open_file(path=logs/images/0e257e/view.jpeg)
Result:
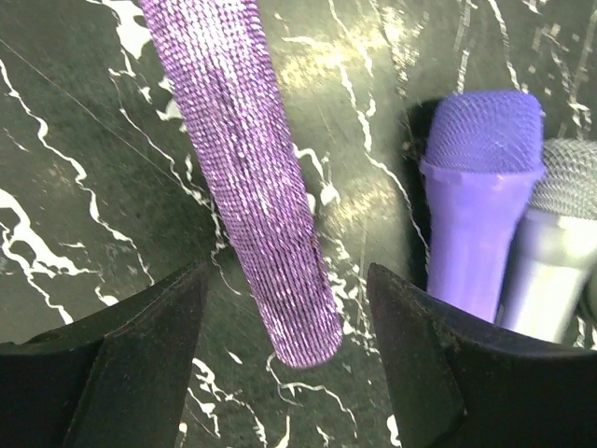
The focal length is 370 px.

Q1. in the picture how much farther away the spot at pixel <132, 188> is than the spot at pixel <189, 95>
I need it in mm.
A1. 43 millimeters

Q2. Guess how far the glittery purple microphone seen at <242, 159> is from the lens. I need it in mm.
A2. 137 millimeters

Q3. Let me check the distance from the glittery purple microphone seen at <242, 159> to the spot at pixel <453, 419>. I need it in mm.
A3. 104 millimeters

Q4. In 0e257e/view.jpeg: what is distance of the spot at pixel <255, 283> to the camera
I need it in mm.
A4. 163 millimeters

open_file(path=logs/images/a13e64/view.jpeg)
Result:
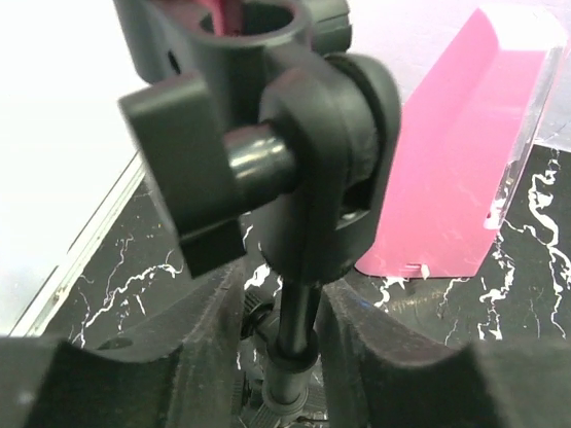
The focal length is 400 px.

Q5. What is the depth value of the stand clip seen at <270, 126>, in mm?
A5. 55 millimeters

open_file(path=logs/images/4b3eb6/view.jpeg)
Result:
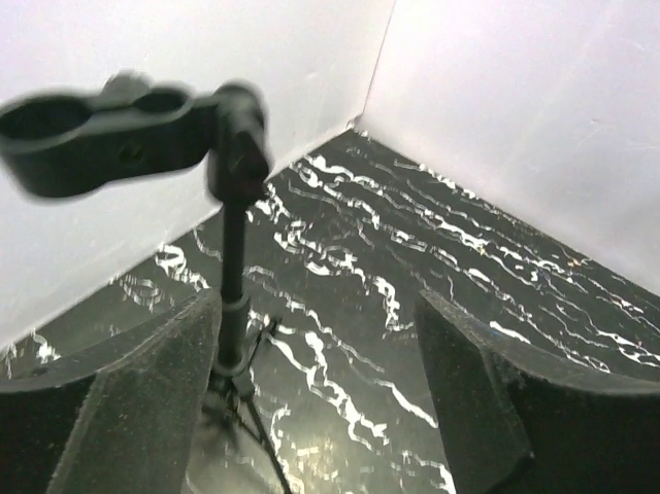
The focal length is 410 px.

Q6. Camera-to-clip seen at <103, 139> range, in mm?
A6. 109 millimeters

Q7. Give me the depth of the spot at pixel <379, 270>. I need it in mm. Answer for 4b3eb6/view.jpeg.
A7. 454 millimeters

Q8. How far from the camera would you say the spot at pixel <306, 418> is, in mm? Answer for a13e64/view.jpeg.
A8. 272 millimeters

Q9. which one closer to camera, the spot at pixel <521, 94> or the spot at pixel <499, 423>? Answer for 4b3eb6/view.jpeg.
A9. the spot at pixel <499, 423>

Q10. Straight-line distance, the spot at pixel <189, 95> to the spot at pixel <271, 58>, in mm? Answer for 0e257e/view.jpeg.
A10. 51 millimeters

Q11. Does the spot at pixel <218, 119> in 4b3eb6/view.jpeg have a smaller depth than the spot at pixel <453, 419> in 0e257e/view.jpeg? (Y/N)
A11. N

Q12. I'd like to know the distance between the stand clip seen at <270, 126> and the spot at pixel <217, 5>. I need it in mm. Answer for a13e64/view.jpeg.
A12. 37 millimeters

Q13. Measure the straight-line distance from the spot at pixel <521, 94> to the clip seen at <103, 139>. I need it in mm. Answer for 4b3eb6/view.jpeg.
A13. 543 millimeters

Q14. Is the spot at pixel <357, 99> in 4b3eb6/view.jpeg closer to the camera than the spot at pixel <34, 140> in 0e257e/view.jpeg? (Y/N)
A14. N

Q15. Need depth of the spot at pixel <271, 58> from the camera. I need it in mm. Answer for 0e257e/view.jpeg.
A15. 163 millimeters

